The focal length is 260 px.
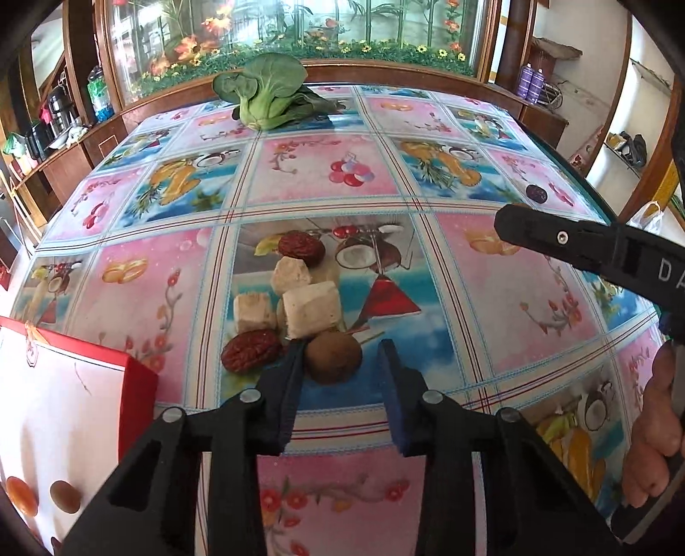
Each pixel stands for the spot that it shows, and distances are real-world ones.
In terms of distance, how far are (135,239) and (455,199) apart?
26.8 cm

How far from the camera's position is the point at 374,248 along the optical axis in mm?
162

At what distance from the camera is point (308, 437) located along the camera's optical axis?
0.099 meters

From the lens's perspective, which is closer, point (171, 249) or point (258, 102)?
point (171, 249)

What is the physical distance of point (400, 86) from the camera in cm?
89.5

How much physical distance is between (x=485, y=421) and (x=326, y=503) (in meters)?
0.073

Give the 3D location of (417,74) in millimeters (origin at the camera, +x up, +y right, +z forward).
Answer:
(899, 338, 842)

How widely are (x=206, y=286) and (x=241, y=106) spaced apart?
232mm

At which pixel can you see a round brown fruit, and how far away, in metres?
(333, 357), 0.105 metres

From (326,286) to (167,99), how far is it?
4.034 feet

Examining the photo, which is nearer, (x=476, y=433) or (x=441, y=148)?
(x=476, y=433)

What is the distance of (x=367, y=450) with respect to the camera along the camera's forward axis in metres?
0.096

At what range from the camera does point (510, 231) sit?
97mm

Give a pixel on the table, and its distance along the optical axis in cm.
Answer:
(514, 300), 14.2 cm

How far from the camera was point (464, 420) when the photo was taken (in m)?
0.064

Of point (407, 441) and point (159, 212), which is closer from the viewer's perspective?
point (407, 441)

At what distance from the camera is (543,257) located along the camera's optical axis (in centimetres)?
16.6

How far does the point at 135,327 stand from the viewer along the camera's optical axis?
0.124 meters

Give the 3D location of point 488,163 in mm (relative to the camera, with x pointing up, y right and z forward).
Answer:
(138, 174, 250)
